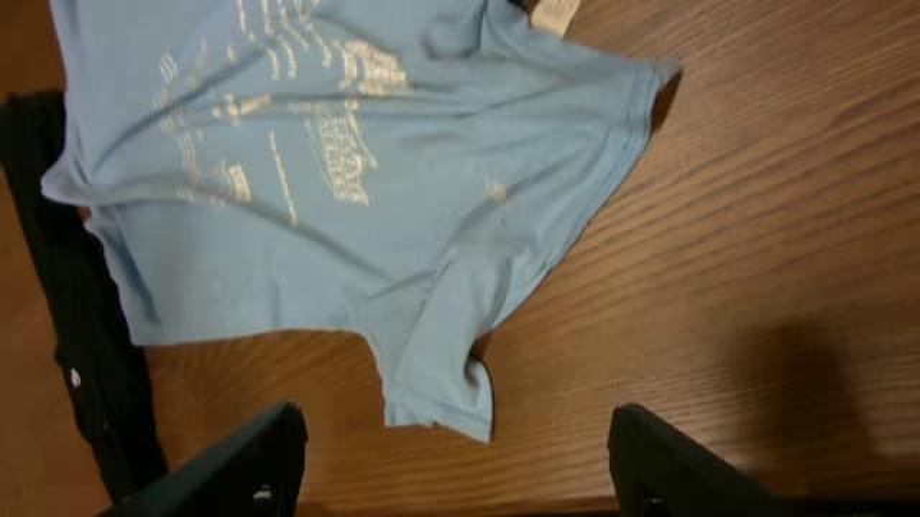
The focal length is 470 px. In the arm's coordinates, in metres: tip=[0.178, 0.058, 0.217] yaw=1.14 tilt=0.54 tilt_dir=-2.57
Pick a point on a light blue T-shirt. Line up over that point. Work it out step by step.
Light blue T-shirt: pixel (347, 160)
Spot straight below the gripper: (620, 264)
Offset right in the image ≈ -0.224 m
Offset up in the image ≈ 0.071 m
Image right, in the arm's axes = (cos(yaw), sin(yaw)) = (cos(1.14), sin(1.14)) = (0.418, 0.909)
Image up, in the arm's axes = (-sin(yaw), cos(yaw)) = (-0.909, 0.418)
Move = offset right * image right + offset up * image up = -0.224 * (0.418, 0.909) + 0.071 * (-0.909, 0.418) = (-0.158, -0.174) m
Target = tip + move = (0.178, 0.058) + (-0.158, -0.174) = (0.020, -0.116) m
Length of the move = sqrt((-0.158)^2 + (-0.174)^2) = 0.235 m
Lined up before moving (within 0.02 m)? 0.235 >= 0.02, so no
